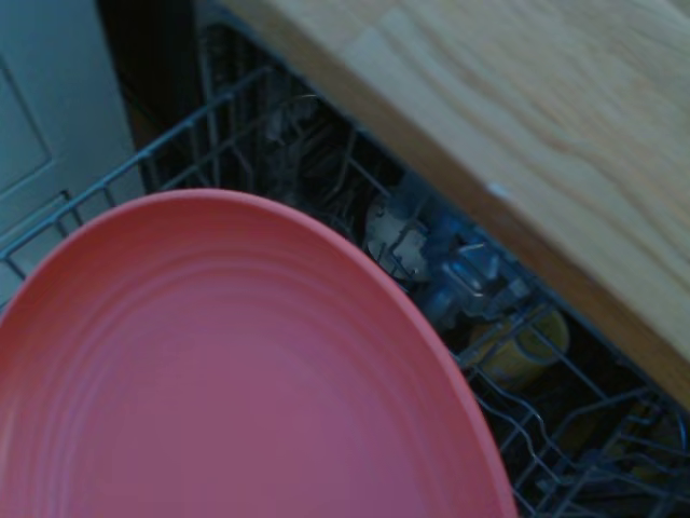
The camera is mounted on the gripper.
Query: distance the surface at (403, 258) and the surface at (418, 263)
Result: The distance is about 15 mm.
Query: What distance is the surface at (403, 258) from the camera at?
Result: The depth is 519 mm.
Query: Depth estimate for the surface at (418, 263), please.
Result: Close to 509 mm.
